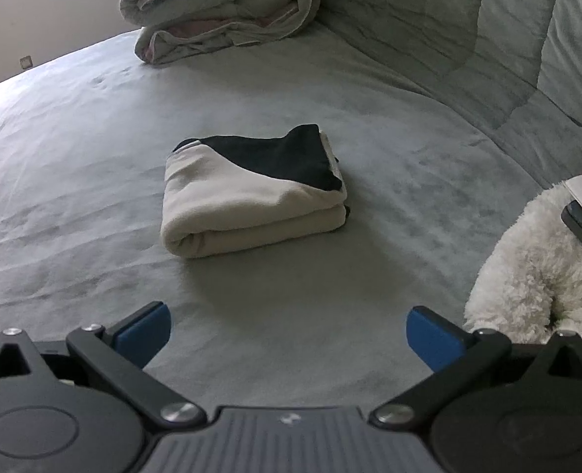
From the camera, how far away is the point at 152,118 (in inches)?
23.43

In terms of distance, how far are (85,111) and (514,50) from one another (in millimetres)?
813

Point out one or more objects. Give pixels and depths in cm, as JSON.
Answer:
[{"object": "white plush toy", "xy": [542, 266], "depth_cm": 26.3}, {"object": "padded headboard", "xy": [532, 15], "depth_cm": 35.7}]

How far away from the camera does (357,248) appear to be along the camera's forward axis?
365 millimetres

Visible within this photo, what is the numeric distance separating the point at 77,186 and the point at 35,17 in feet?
7.06

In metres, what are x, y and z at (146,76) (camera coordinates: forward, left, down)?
(0.754, 0.340, -0.373)

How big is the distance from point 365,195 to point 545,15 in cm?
36.6

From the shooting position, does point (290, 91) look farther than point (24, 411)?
Yes

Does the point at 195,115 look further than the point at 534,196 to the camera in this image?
Yes

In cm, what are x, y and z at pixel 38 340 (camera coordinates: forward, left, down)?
(31.0, 26.5, 11.3)

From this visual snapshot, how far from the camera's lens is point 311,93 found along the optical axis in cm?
58.6

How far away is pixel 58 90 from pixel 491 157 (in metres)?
1.02

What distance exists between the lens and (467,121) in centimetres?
46.9

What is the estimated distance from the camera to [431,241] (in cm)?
35.8

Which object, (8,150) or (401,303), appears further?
(8,150)

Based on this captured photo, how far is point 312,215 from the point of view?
1.181ft

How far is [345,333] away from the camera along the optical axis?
11.93 inches

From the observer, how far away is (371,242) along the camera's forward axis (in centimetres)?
36.8
